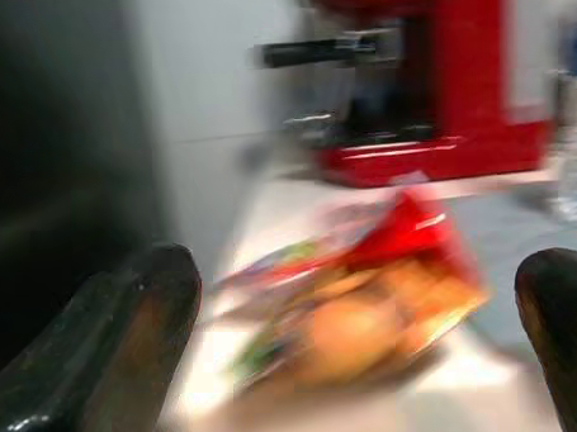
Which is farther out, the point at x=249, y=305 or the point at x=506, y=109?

The point at x=506, y=109.

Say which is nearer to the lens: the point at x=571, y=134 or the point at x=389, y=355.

The point at x=389, y=355.

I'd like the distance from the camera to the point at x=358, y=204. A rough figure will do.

45 cm.

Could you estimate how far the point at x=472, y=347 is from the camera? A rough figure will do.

21 cm.

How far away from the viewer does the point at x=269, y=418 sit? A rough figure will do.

19 cm.

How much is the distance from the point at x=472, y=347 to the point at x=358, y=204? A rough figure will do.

25 cm.

